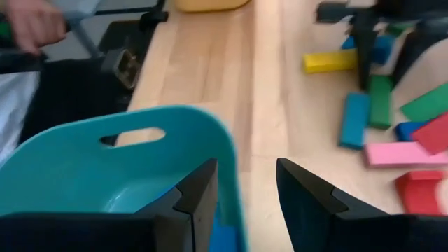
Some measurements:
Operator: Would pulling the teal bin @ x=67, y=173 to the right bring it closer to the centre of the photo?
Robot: yes
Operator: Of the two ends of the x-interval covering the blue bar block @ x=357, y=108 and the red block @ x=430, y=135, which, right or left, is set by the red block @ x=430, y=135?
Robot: right
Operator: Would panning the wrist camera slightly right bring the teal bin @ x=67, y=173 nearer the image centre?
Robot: no
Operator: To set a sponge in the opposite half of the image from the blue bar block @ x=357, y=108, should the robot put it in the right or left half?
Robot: left
